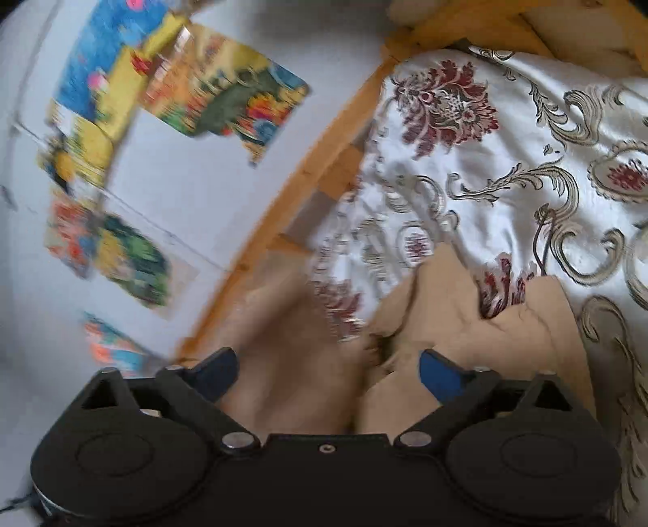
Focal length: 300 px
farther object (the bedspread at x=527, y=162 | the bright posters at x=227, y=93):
the bright posters
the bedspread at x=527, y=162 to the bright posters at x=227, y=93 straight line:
63.2cm
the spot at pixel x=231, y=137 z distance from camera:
63.6cm
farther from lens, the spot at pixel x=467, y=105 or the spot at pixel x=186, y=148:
the spot at pixel x=186, y=148
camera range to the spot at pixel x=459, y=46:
32.0cm
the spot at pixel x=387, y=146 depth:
43.5cm
